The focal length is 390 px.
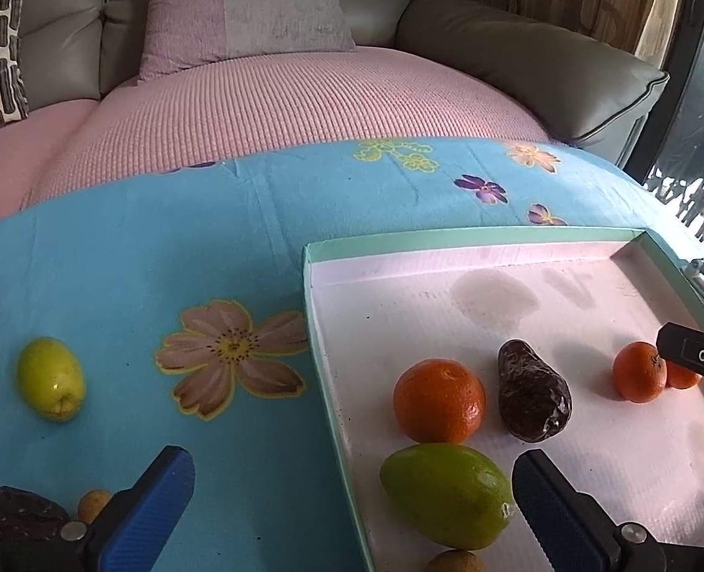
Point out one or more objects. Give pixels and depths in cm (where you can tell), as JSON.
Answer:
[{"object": "green mango", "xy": [447, 495], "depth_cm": 11.0}, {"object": "dark wrinkled fruit", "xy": [535, 400], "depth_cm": 14.3}, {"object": "pink-covered sofa", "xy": [282, 97], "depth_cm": 42.8}, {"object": "green-rimmed white tray", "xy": [319, 335]}, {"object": "yellow-green fruit", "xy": [50, 378], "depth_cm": 13.6}]

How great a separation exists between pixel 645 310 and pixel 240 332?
0.941 feet

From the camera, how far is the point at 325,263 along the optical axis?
20.6cm

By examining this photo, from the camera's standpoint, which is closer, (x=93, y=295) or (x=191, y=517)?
(x=191, y=517)

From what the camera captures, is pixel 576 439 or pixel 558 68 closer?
pixel 576 439

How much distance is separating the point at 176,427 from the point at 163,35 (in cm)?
68.4

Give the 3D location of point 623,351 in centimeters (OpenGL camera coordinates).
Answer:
(15.4, -3.2, -17.6)

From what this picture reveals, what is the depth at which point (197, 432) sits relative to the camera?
15.3cm

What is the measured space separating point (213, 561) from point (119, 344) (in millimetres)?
126

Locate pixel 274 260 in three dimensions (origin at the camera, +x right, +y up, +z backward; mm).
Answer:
(-48, 16, -234)

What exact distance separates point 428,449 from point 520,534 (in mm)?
63

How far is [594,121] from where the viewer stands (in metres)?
0.477

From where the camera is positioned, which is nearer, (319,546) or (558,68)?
(319,546)

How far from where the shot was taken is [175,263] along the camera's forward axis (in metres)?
0.226

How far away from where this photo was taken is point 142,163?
1.106ft

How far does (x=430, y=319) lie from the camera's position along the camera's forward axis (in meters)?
0.206

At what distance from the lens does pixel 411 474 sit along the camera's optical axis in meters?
0.119

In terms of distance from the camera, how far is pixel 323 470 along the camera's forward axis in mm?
147
